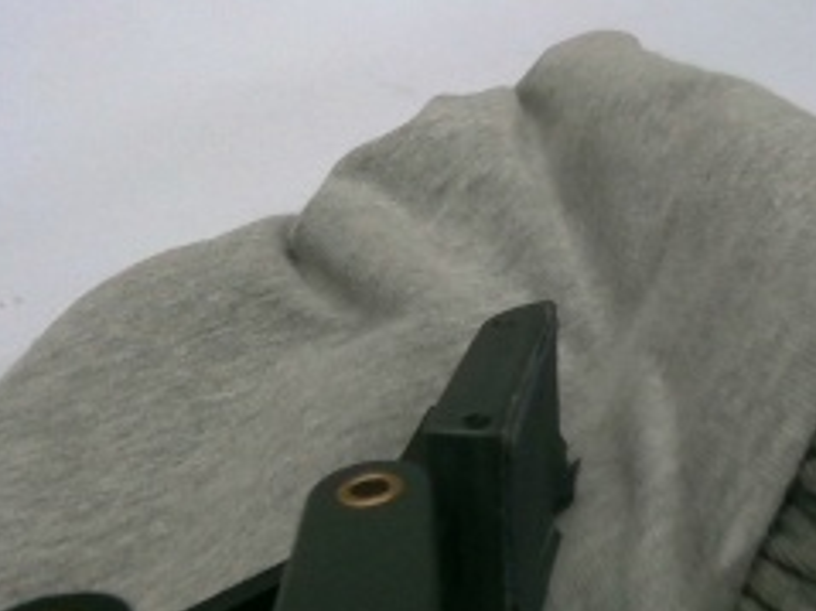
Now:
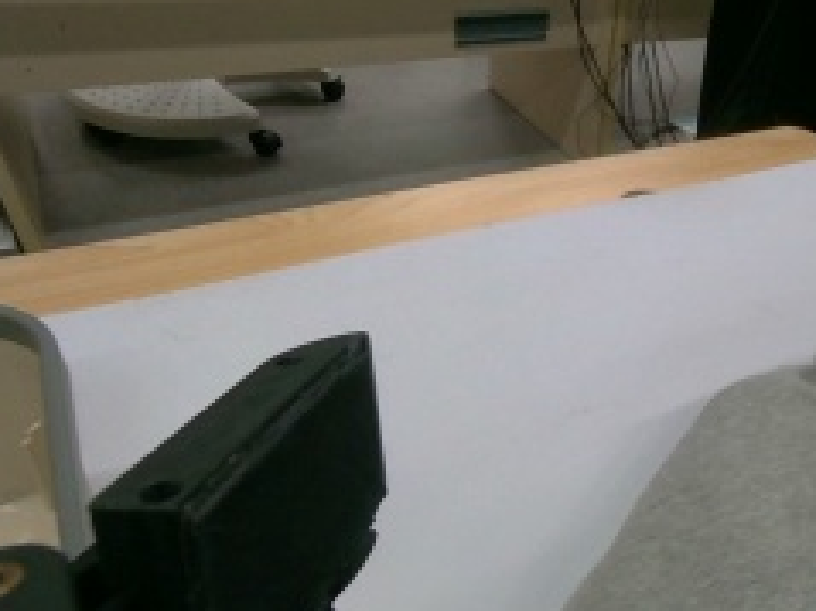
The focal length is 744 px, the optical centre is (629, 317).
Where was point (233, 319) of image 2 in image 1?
out of view
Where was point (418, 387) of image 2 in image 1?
out of view
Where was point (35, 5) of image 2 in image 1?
out of view
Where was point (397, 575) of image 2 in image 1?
out of view
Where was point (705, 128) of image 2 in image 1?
out of view
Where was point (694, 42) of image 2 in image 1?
out of view
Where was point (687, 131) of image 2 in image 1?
out of view
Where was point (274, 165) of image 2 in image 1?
out of view
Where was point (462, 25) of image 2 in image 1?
out of view
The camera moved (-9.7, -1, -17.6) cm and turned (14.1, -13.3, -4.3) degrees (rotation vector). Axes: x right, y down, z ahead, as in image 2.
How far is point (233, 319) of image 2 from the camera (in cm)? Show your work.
Same point in image 1: out of view, so can't triangulate
Depth by eye ≈ 38.5 cm
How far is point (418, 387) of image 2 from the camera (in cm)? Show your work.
Same point in image 1: out of view, so can't triangulate
Depth by eye ≈ 36.5 cm
